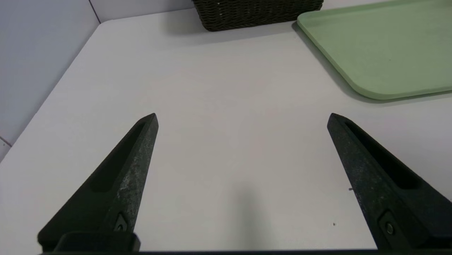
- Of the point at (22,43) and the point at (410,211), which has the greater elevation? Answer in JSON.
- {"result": "point at (410,211)"}
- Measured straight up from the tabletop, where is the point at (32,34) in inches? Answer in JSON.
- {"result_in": 2.8}
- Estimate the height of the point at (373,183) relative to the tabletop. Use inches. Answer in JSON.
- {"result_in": 4.3}
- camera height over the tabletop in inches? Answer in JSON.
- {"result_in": 7.5}
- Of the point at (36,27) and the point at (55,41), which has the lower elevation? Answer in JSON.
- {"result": "point at (55,41)"}
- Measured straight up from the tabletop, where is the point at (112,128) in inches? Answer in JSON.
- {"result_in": 0.0}
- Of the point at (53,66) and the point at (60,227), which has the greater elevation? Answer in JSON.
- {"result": "point at (60,227)"}
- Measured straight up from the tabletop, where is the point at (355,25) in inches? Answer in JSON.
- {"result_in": 0.0}
